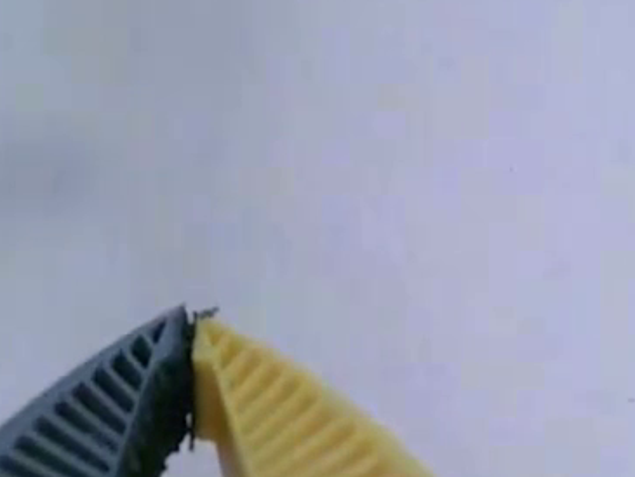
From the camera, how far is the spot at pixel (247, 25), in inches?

6.8

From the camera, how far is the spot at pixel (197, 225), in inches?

7.0

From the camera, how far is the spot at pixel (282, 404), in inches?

4.2

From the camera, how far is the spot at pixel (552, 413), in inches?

7.3

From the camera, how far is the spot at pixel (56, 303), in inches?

7.1

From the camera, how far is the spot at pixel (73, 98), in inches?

6.9

